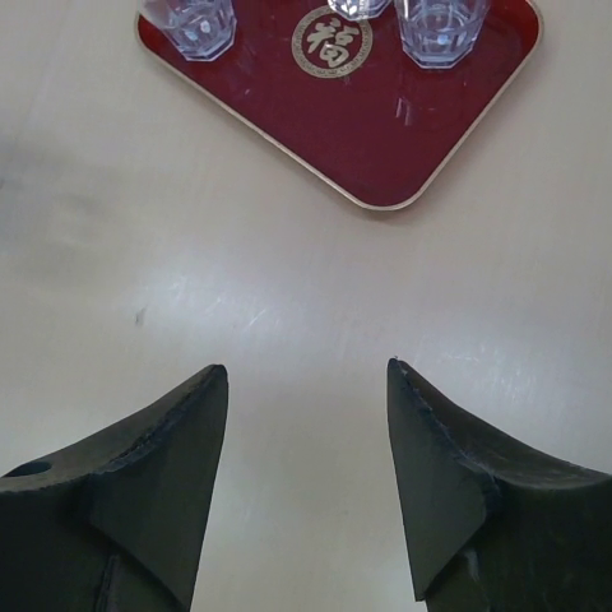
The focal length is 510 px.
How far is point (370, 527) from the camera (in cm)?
29.2
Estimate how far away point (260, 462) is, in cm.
30.7
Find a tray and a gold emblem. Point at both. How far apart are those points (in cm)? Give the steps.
Tray: at (370, 121), depth ≈ 32.5 cm
Gold emblem: at (330, 45), depth ≈ 33.8 cm
Difference across the image ≈ 6.3 cm
Depth difference = 33.8 − 32.5 = 1.3 cm
Distance = √(difference across the image² + depth difference²) = √(6.3² + 1.3²) = 6.4 cm
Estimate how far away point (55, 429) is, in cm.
33.0
